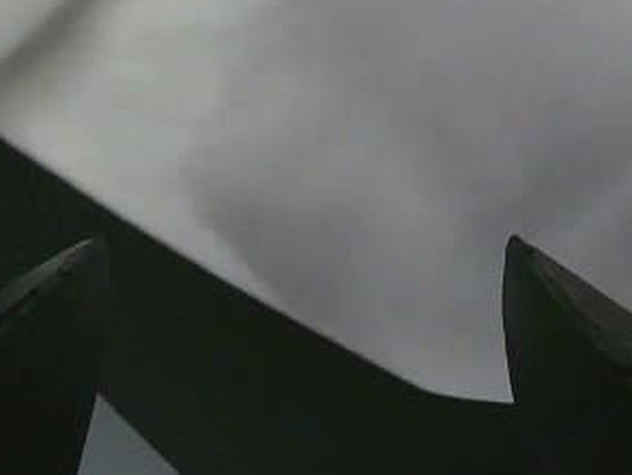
Tell me if the spot at (271,13) is nearer to the camera than 8 cm. Answer yes or no. -> no
Give the depth of the spot at (347,72) relative to the camera. (in centimeters) Round it. -> 17
How far from the camera would you say the spot at (284,110) is? (in centimeters) Round it. -> 18
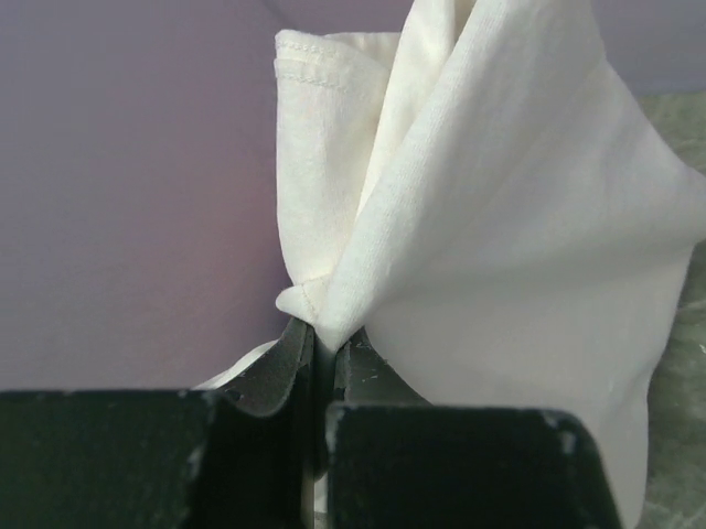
Tell me if the spot at (353,506) is nearer to the camera than 1 cm. Answer yes or no. -> no
Give the depth of the spot at (444,297) relative to the camera. (in centimeters) Round it. -> 15
How far from the camera would you say the spot at (481,187) is? (in centimeters) Round it. -> 14
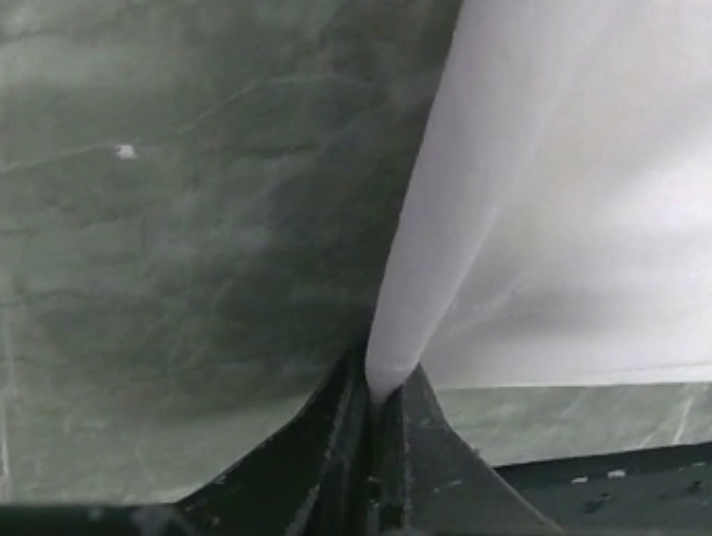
Tell me if the spot at (283,366) is nearer to the camera than 8 cm. Answer yes or no. -> no
Give the depth of the spot at (79,233) relative to the camera. (in centimeters) Round it. -> 12
How far from the camera would you say the spot at (48,489) is? (in centimeters) Round it. -> 15
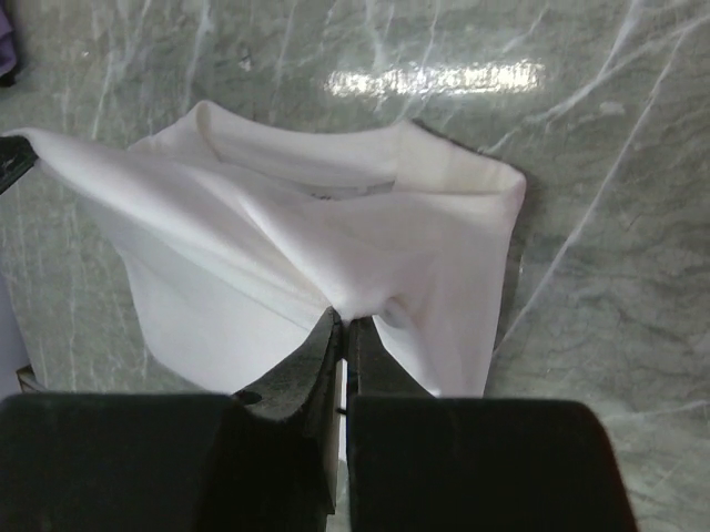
Tell me if the spot at (188,205) is nearer to the camera than 8 cm. Answer yes or no. -> no
Give the depth of the spot at (659,365) relative to the camera. (in centimeters) Round it. -> 19
How far from the camera would you say the spot at (63,285) is? (in centimeters) Round it. -> 50
